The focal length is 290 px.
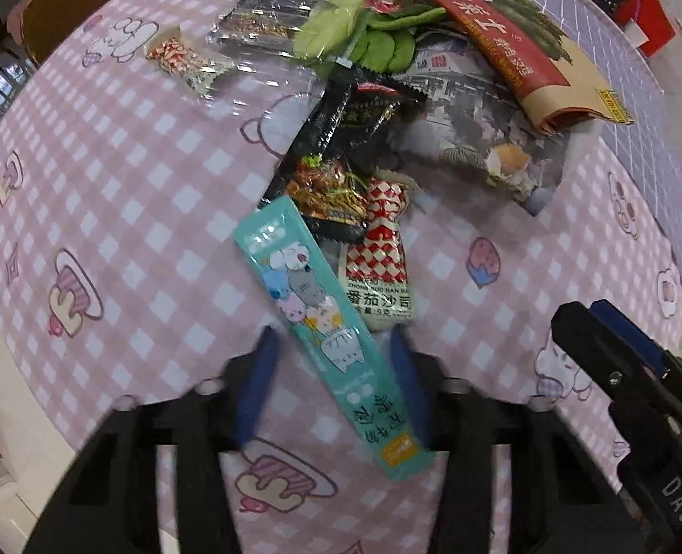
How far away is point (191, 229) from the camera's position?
12.8 centimetres

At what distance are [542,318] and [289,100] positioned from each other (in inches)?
7.71

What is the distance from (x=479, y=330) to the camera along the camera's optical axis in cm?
14.1

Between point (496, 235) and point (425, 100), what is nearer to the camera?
point (425, 100)

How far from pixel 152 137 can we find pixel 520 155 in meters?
0.193

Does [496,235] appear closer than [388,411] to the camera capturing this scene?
No

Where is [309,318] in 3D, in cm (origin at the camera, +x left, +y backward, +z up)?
(1.3, -12.3, -1.7)

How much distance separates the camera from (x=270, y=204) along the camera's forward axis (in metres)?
0.128

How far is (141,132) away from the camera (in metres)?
0.127

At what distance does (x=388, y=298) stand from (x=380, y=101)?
91mm

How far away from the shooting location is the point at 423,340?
137mm

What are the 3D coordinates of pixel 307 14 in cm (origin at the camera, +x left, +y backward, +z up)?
(2.1, -13.2, 16.9)

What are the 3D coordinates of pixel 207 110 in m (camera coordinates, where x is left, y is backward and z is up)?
(0.075, -0.133, 0.092)

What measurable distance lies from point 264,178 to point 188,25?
15.9cm

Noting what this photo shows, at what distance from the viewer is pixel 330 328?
0.408 ft

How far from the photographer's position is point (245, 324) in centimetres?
12.8

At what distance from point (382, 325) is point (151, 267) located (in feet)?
0.380

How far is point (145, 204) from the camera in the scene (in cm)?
12.5

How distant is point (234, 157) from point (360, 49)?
9.3 cm

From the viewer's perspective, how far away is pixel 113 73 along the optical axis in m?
0.125
